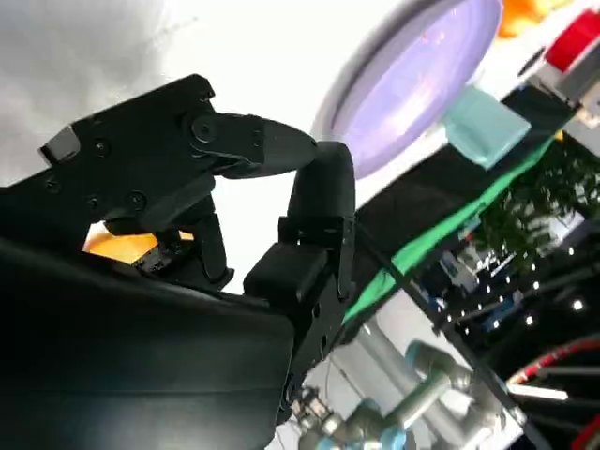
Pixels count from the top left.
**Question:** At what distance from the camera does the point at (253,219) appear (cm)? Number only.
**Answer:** 36.1

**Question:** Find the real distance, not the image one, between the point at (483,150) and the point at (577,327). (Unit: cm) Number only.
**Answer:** 523.9

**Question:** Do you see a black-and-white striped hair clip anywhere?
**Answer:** no

